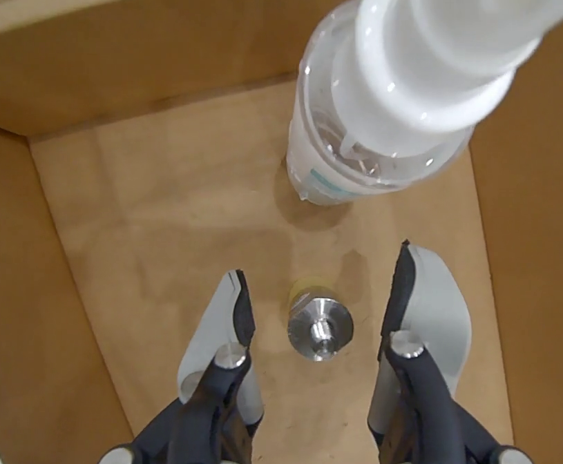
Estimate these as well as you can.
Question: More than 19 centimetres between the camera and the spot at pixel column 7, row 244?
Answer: no

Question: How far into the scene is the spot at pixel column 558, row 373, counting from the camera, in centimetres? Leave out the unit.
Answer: 12.8

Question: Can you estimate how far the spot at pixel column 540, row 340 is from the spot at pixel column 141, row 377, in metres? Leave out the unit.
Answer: 0.197

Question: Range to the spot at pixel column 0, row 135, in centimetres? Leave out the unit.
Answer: 14.9

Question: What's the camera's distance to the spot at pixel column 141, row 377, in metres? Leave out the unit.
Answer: 0.165

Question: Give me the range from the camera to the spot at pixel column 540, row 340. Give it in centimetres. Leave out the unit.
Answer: 13.7

